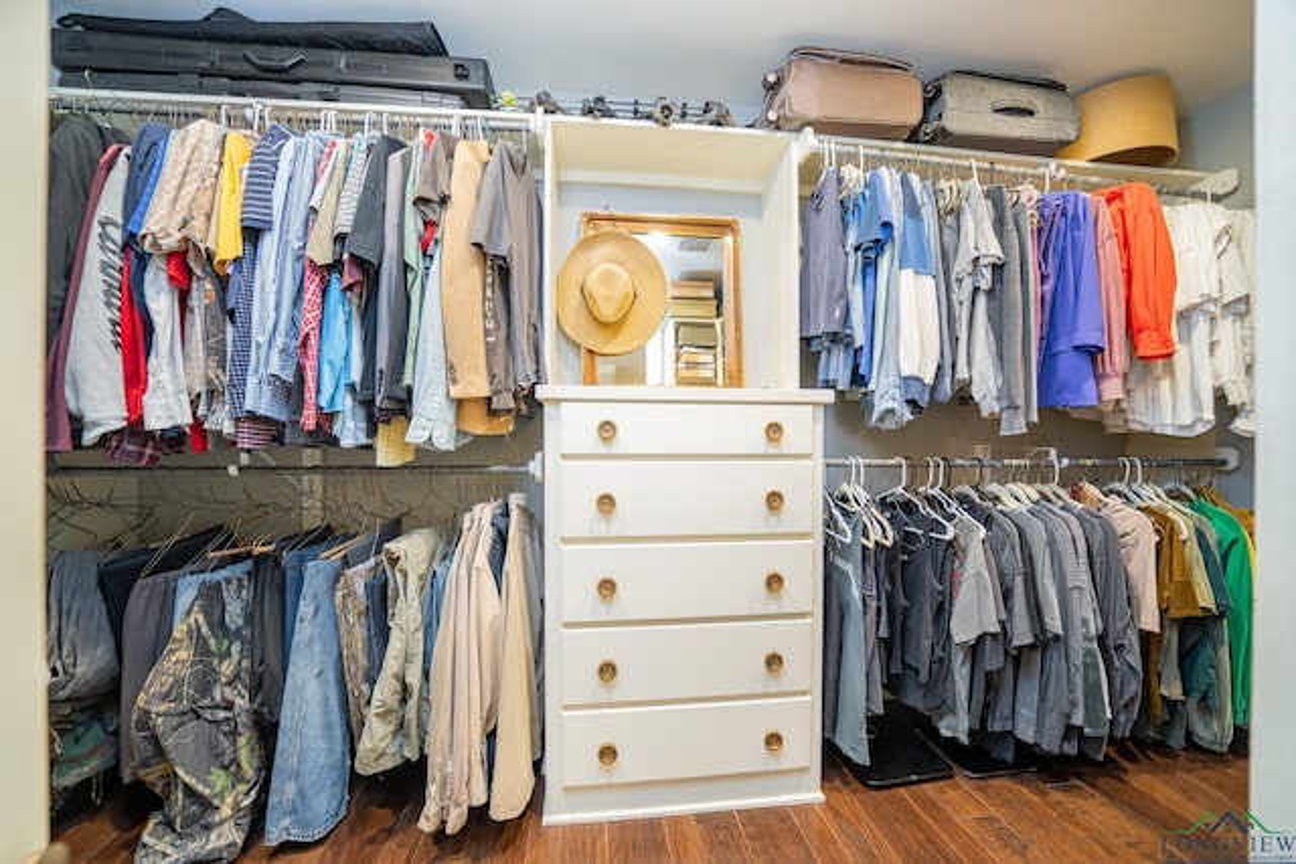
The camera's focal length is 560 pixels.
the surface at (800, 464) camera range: 1.5 meters
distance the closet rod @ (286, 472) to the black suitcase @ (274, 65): 1.2 meters
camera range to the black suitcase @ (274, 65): 1.6 meters
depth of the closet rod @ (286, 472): 1.7 meters
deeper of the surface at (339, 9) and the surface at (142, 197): The surface at (339, 9)
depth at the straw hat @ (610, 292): 1.7 meters
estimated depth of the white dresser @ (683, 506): 1.5 meters
